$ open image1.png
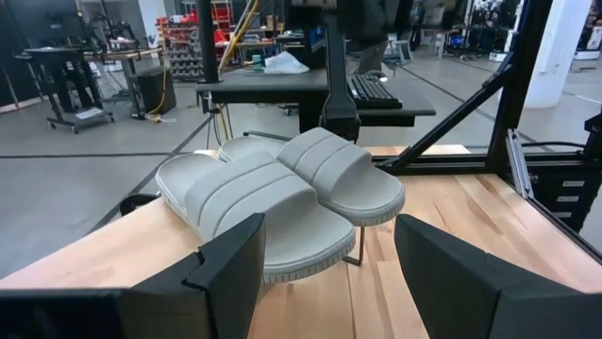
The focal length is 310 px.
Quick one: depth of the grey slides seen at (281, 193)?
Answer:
10.3 in.
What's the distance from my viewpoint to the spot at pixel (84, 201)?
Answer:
88.0 in.
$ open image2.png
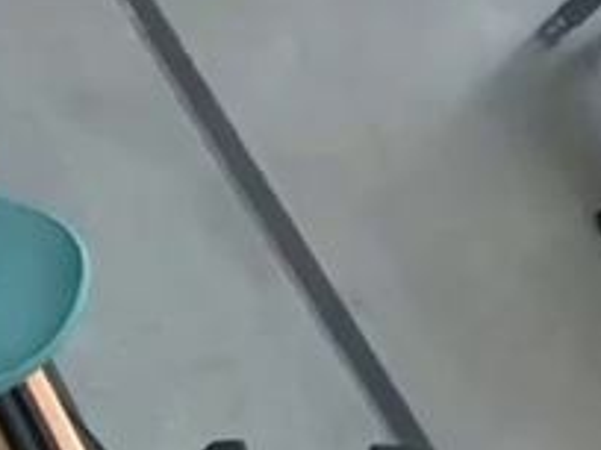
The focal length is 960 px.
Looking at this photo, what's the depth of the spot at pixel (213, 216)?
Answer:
74.4 in.
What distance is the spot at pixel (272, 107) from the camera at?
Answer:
85.5 in.
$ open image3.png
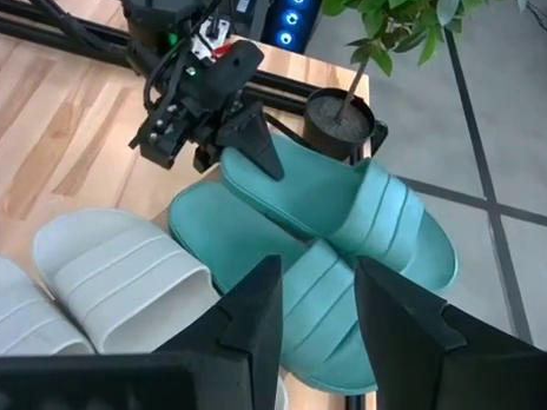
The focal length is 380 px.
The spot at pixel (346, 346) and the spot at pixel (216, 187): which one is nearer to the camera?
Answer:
The spot at pixel (346, 346).
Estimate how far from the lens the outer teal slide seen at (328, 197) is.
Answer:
15.6 in.
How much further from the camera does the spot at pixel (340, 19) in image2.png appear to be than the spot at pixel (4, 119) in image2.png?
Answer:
29.6 in.
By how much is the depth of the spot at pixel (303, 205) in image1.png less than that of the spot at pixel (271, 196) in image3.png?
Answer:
5.2 in.
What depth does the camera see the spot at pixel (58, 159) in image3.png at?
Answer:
22.6 in.
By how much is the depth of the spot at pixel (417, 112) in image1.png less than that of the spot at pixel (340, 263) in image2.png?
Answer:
41.2 in.
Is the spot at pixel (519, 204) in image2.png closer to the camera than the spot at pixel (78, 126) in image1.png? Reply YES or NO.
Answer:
YES.
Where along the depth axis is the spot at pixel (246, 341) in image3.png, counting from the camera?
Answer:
2.5 in.
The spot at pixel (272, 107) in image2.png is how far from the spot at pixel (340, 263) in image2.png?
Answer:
15.9 in.
